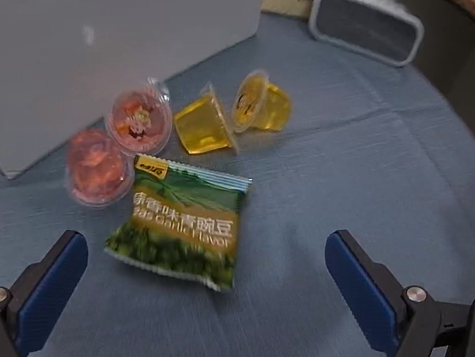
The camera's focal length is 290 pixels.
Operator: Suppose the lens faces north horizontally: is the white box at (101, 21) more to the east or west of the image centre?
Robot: West
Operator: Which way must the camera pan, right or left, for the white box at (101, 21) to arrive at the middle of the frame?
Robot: Left
